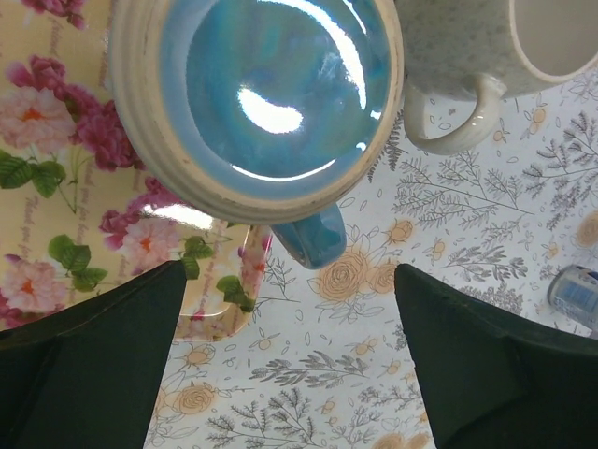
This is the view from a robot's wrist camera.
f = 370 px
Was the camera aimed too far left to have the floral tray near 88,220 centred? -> no
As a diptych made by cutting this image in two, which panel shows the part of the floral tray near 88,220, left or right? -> left
